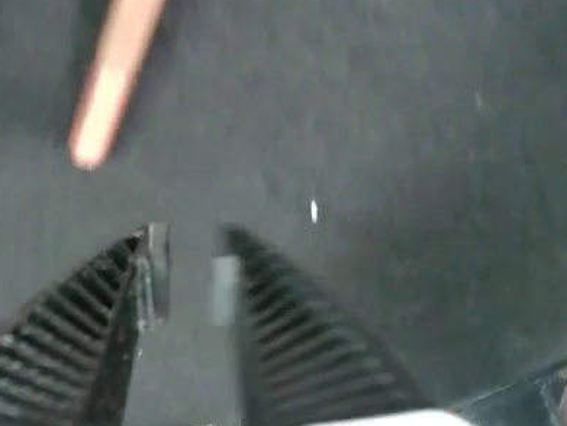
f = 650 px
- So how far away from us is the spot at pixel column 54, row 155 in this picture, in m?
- Its depth is about 0.174m.
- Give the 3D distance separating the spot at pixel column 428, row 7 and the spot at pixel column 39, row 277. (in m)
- Just about 0.135m.
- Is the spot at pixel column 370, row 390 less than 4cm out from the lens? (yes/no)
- No.
